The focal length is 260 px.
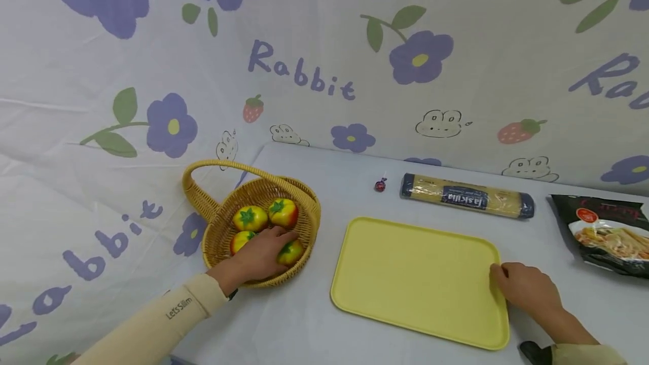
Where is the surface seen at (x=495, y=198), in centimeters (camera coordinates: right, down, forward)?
(39.4, 4.3, 59.2)

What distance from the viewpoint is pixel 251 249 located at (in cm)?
44.4

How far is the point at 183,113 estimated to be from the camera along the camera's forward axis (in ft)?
1.441

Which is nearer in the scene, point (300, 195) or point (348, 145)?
point (300, 195)

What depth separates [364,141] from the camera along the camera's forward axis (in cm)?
69.7

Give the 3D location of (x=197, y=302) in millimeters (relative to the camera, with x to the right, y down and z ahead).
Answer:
(-163, 180, 355)

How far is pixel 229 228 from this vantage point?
0.621 metres

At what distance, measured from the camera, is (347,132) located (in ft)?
2.301

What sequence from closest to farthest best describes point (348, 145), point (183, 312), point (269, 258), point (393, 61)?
point (183, 312) → point (269, 258) → point (393, 61) → point (348, 145)

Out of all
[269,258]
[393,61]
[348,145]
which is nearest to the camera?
[269,258]

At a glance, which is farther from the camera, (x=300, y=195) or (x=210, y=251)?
(x=210, y=251)

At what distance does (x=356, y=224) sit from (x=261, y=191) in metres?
0.253

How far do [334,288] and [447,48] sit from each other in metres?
0.531

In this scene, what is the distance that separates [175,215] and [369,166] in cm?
47.4

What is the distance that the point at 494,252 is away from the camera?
0.541 metres

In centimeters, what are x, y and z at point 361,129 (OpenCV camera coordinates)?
(10.9, -15.1, 68.5)

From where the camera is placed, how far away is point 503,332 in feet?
1.477

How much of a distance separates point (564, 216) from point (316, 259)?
1.763 ft

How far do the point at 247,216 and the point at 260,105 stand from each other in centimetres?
33.1

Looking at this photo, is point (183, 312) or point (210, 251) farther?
point (210, 251)

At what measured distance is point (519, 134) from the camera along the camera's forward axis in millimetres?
566

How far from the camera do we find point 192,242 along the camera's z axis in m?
0.577

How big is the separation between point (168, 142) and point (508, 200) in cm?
69.4
